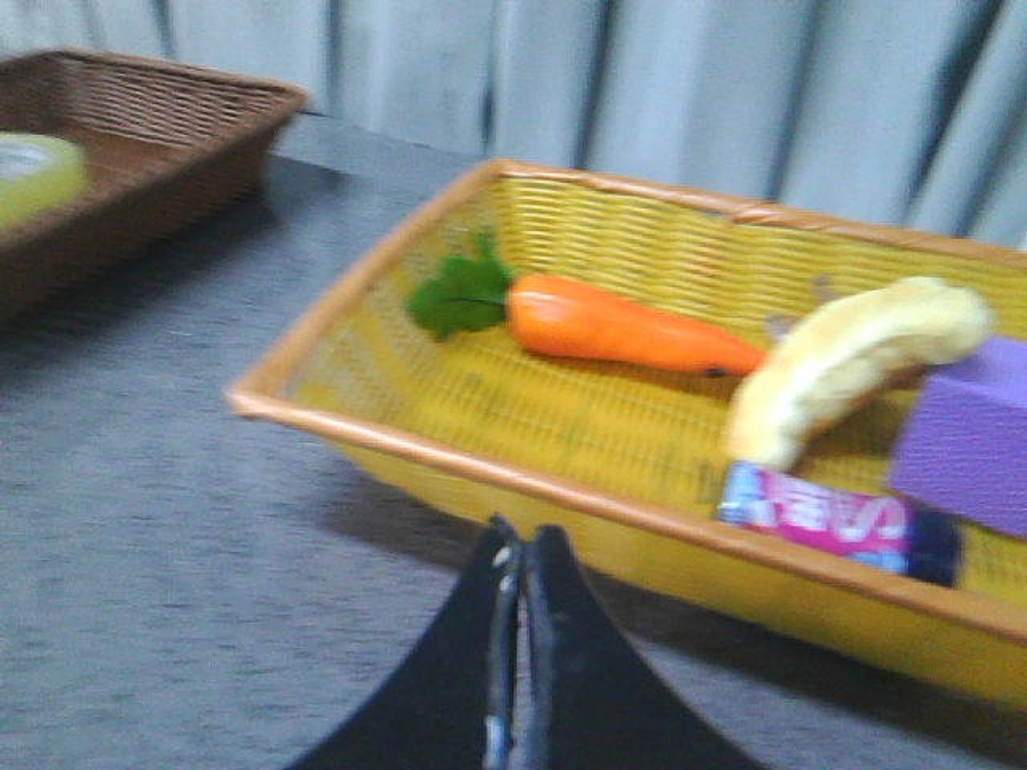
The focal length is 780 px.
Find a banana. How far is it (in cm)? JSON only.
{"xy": [864, 340], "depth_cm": 34.5}
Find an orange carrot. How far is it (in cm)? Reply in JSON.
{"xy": [562, 316], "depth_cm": 40.2}
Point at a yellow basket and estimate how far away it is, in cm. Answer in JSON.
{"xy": [600, 449], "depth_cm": 36.3}
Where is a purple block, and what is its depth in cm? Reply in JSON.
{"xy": [960, 453], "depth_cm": 33.6}
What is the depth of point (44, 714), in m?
0.243
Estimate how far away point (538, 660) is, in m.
0.081
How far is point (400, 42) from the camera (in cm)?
65.0
